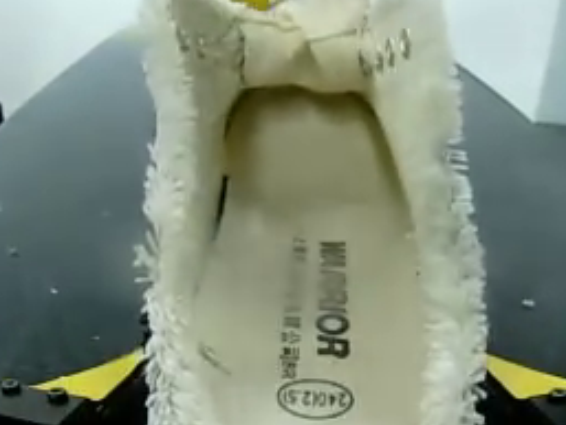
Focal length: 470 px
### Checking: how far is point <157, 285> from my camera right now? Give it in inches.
3.6 in from the camera.

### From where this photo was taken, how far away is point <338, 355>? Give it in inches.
Roughly 4.6 in.

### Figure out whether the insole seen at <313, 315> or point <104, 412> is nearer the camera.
Point <104, 412>, it seems.

